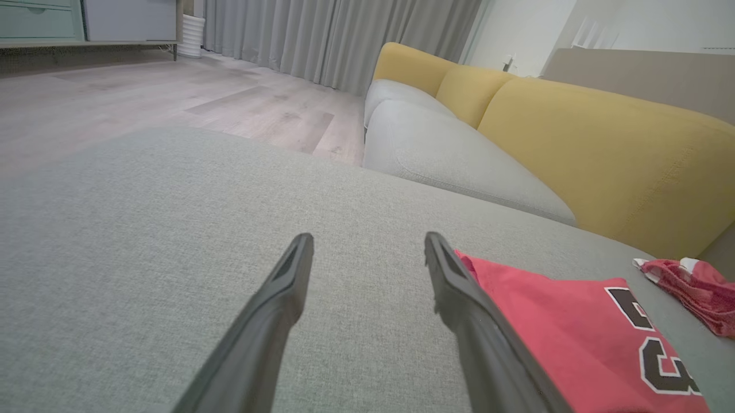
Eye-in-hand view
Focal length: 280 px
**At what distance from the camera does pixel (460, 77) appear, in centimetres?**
218.6 centimetres

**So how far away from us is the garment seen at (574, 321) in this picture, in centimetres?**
22.0 centimetres

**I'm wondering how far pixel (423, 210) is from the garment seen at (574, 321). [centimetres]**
20.8 centimetres

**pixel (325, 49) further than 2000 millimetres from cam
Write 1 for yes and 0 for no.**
1

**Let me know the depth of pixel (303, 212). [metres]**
0.304 metres

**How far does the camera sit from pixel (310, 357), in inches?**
7.2 inches

